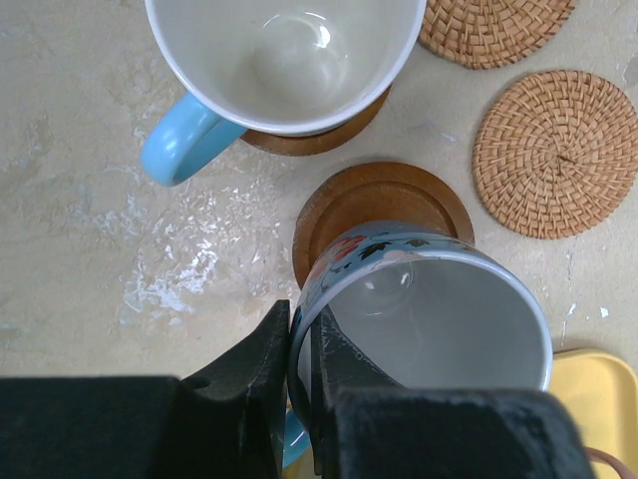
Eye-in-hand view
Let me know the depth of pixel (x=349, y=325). Roughly 19.9 cm
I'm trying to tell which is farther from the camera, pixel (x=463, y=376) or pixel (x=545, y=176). Pixel (x=545, y=176)
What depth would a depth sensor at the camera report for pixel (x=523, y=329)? Roughly 12.7 cm
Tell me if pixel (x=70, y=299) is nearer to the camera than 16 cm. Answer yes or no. No
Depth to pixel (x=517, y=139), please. Roughly 22.3 cm
